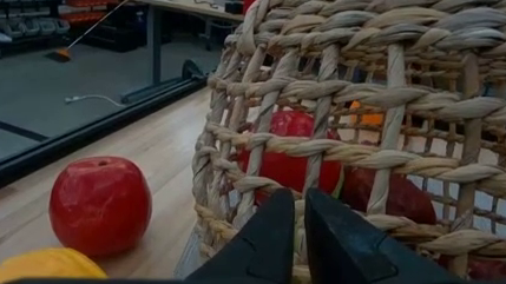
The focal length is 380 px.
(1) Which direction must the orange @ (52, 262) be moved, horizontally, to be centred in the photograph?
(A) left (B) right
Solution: B
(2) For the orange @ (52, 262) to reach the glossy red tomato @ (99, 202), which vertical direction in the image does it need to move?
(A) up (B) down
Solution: A
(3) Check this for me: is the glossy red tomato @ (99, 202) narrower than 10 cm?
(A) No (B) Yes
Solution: B
